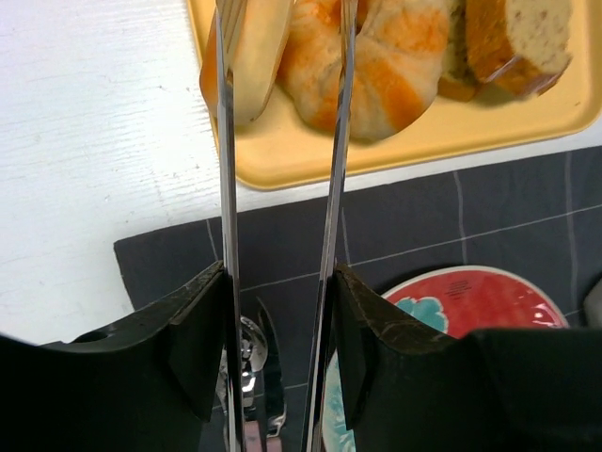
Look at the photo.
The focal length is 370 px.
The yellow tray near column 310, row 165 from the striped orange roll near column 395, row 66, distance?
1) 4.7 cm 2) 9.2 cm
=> 2) 9.2 cm
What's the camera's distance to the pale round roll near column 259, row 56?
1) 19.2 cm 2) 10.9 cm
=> 1) 19.2 cm
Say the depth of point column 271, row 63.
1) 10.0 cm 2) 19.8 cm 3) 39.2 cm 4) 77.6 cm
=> 2) 19.8 cm
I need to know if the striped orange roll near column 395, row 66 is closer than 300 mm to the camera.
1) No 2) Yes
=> 2) Yes
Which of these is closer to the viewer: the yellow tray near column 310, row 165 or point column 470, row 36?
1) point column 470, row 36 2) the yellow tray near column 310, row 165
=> 1) point column 470, row 36
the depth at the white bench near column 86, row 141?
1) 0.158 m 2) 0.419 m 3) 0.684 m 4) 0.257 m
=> 4) 0.257 m
